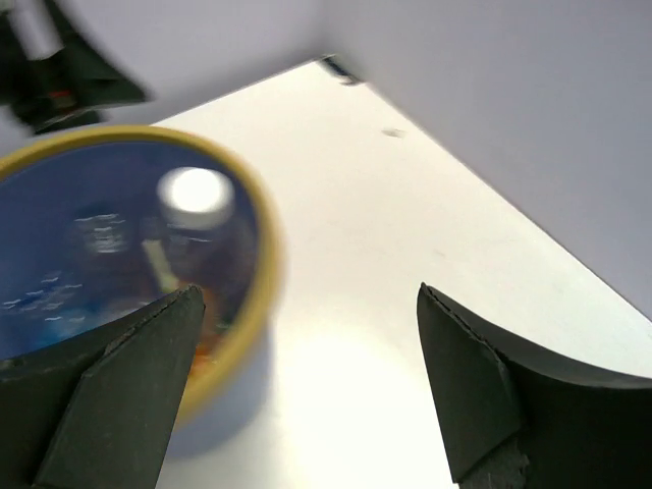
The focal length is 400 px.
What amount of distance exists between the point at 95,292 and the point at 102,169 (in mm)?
120

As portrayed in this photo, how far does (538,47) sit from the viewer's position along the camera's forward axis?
1.630 feet

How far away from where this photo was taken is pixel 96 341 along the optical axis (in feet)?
0.30

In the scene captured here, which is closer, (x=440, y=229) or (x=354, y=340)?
(x=354, y=340)

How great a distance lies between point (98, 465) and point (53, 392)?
2.5cm

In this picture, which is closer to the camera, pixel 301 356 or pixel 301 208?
pixel 301 356

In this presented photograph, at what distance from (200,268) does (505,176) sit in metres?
0.52

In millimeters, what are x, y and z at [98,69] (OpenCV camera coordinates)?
(-209, -166, 362)

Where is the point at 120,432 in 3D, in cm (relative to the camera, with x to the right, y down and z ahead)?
(-4.7, 4.2, 9.1)

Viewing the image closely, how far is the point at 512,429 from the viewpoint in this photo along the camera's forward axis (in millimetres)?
76

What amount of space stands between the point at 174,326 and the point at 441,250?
52.6cm

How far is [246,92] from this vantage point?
0.79m

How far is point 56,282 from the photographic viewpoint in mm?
352

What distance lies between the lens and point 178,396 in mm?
127

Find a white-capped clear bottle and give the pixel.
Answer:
(199, 199)

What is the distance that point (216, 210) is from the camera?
10.66 inches

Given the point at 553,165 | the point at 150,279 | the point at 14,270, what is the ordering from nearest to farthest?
the point at 14,270, the point at 150,279, the point at 553,165

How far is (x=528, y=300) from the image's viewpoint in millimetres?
559

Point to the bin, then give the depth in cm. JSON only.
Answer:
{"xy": [268, 250], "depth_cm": 26.7}
